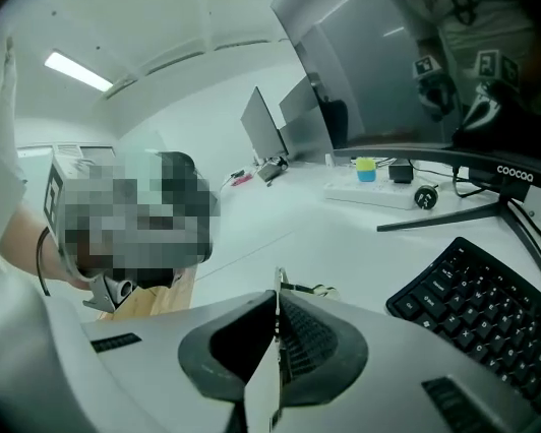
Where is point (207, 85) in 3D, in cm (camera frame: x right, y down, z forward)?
(-126.4, -256.9, 236.3)

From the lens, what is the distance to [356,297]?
152 millimetres

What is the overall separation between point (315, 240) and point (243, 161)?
2949 millimetres

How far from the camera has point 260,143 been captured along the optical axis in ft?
3.35

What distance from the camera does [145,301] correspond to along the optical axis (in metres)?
1.63

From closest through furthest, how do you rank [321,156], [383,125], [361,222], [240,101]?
[383,125], [361,222], [321,156], [240,101]

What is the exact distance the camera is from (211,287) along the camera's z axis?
0.886 ft

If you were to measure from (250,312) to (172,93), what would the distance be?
3.83m

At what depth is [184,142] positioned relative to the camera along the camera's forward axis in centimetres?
256.7

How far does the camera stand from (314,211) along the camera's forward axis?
1.179 feet

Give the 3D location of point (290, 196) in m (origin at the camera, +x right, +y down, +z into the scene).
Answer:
(0.067, -0.067, 0.510)

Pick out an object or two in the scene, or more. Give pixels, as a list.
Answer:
- metal clip (279, 281)

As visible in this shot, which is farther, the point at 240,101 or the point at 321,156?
the point at 240,101

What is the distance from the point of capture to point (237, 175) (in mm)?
1290

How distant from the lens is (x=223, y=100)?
2.51m

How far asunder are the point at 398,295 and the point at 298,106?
108.5 cm

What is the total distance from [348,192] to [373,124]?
0.539 feet
